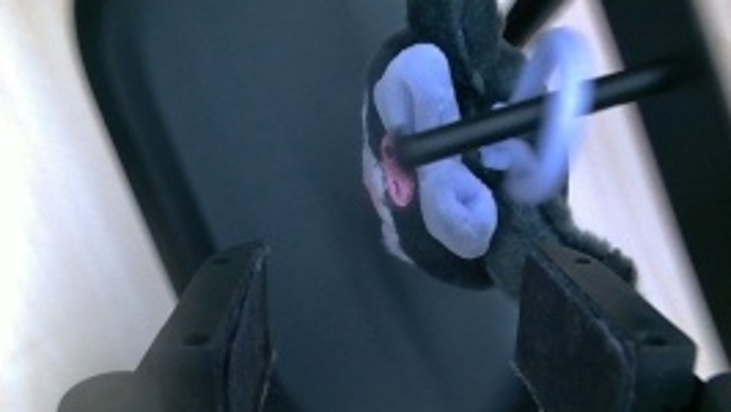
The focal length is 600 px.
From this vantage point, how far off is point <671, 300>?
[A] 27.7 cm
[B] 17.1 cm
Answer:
[A]
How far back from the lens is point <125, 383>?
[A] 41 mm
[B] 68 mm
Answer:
[B]
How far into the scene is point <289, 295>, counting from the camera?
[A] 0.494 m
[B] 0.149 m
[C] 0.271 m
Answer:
[C]
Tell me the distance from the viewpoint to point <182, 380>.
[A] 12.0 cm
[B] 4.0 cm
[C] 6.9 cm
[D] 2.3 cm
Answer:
[C]
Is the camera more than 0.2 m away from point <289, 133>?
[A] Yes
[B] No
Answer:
[A]
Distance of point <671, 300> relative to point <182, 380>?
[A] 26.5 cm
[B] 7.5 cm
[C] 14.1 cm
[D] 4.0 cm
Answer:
[A]
